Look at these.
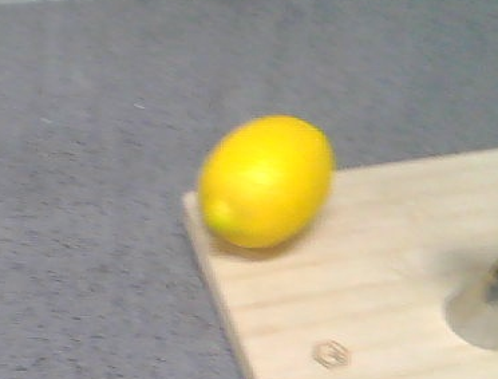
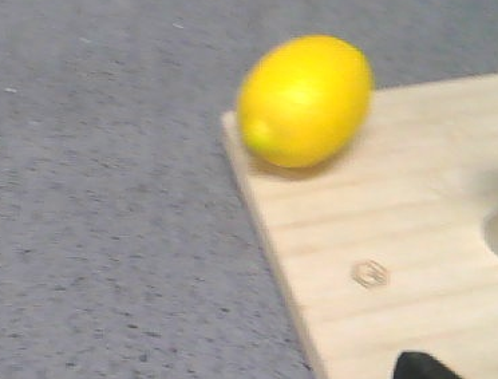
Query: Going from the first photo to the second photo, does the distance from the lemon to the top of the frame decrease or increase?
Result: Decrease
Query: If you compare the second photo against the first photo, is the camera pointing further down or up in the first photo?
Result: Up
